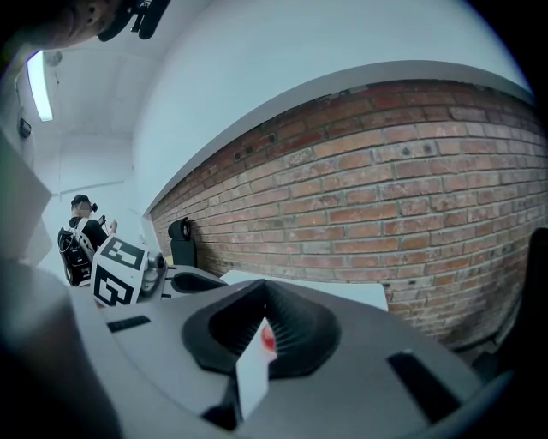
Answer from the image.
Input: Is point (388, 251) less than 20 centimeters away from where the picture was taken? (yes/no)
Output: no
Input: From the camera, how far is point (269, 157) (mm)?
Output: about 485 millimeters
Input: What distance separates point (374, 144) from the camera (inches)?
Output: about 12.0 inches
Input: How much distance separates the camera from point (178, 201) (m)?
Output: about 0.957 meters
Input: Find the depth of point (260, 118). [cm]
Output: about 38.7 centimeters
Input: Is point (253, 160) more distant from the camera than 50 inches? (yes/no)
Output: no
